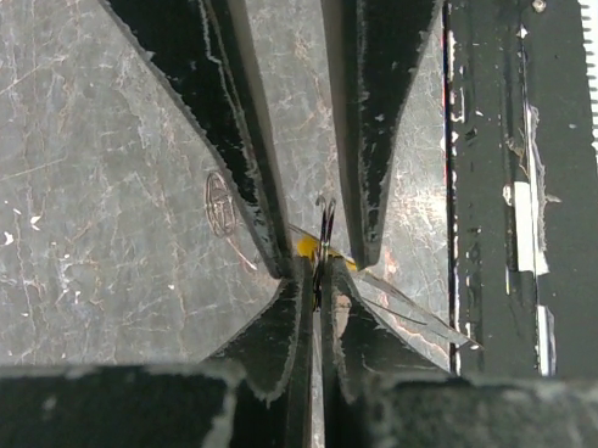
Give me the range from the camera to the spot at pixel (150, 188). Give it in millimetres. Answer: Approximately 430 mm.
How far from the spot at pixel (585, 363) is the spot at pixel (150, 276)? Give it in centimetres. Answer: Approximately 32.9 cm.
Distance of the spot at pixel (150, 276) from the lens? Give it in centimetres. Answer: Approximately 41.6 cm.
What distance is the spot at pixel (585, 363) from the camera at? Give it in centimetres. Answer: Approximately 37.1 cm.
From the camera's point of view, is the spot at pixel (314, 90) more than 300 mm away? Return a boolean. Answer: True
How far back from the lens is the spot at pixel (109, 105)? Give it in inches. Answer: Approximately 17.6 in.
